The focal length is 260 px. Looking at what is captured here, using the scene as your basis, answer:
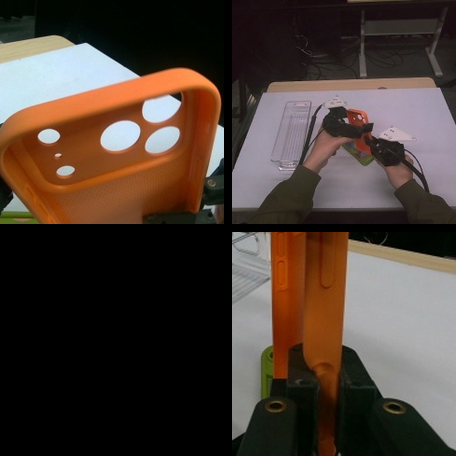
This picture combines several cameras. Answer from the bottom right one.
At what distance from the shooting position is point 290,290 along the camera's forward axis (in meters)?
0.111

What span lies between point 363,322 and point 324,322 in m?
0.227

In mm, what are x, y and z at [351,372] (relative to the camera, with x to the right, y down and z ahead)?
(2, 9, 82)

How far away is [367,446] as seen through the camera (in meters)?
0.078

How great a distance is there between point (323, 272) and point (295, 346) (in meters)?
0.037

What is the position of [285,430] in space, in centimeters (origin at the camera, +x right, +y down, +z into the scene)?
(-1.3, 2.0, 5.9)

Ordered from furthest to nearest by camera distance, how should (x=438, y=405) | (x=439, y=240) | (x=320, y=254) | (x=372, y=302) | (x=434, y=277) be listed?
(x=439, y=240), (x=434, y=277), (x=372, y=302), (x=438, y=405), (x=320, y=254)

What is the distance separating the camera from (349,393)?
75 millimetres

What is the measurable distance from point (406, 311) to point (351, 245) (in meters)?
0.254

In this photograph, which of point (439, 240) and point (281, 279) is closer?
point (281, 279)

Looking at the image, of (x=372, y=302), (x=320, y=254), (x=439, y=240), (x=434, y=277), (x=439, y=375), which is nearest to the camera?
(x=320, y=254)

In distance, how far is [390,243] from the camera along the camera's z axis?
168.9cm

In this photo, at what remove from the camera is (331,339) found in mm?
79

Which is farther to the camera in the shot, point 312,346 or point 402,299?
point 402,299

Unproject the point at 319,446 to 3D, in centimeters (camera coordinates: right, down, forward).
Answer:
(-0.8, 3.3, 8.5)

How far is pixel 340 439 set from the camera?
0.080 meters

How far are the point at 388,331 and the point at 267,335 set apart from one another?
12.8cm

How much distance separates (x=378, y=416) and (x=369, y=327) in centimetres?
23.0

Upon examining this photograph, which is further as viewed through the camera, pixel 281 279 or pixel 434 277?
pixel 434 277

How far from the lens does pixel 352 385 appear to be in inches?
2.96

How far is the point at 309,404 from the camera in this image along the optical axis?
7.4 centimetres

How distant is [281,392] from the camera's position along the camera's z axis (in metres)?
0.082

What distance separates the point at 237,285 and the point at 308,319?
0.310 metres
